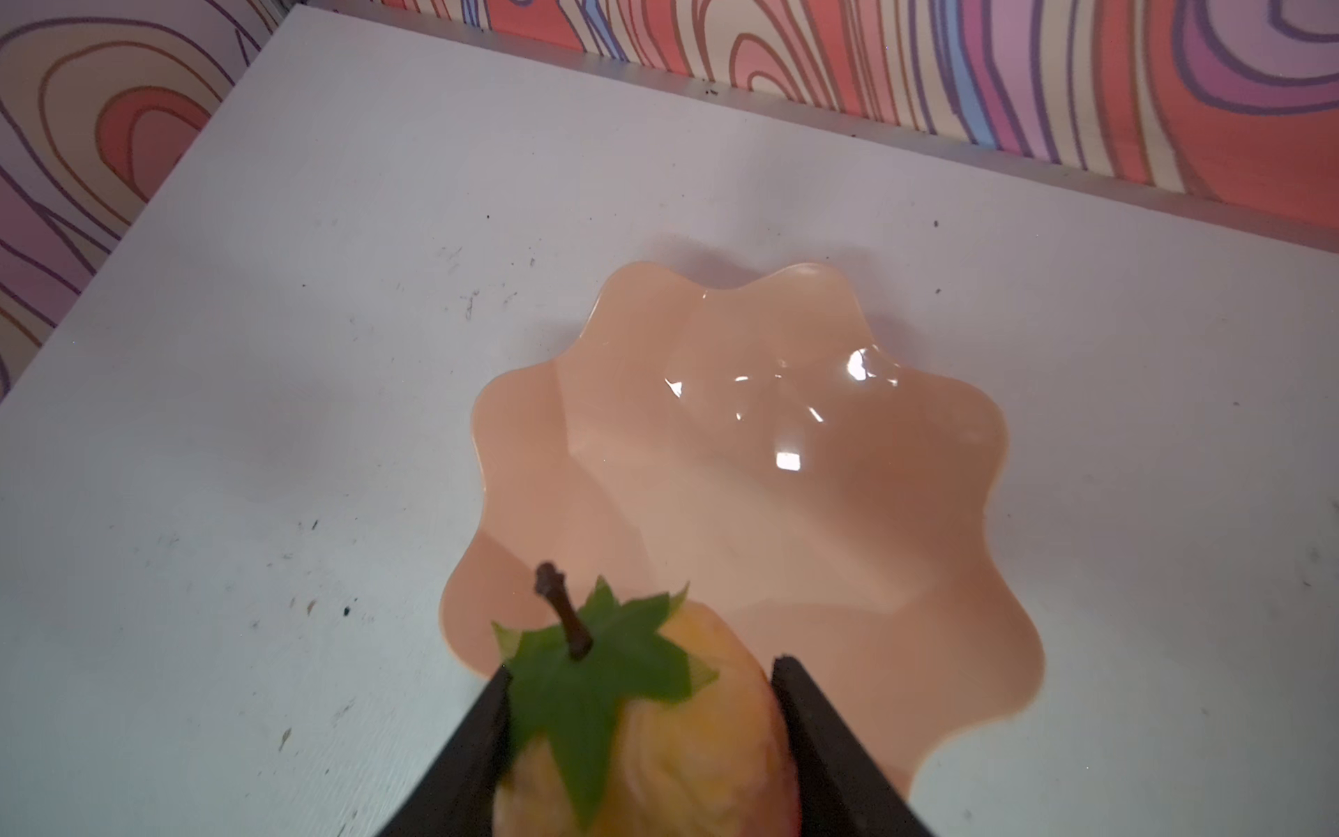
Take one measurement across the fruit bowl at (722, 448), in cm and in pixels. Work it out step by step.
Actual span ≈ 24.9 cm
Edge pixels: (473, 419), (995, 567)
Span in the image = √((995 − 473)² + (567 − 419)²) = 543 px
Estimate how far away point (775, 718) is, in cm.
7.6
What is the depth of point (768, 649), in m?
0.237
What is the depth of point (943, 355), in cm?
28.5
